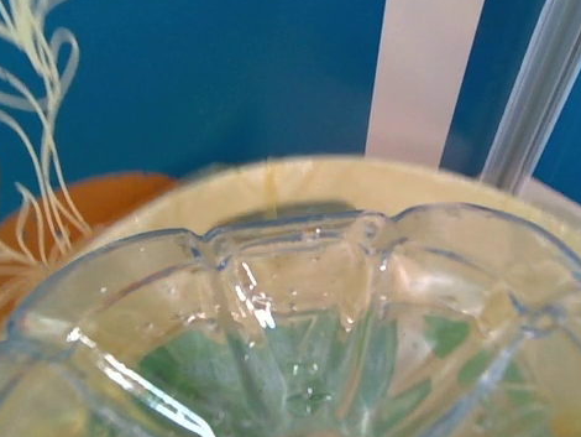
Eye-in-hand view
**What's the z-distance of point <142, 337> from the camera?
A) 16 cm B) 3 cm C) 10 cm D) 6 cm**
A) 16 cm

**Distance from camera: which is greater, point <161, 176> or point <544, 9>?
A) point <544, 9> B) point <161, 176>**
A) point <544, 9>

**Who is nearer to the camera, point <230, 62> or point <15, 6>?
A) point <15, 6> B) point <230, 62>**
A) point <15, 6>

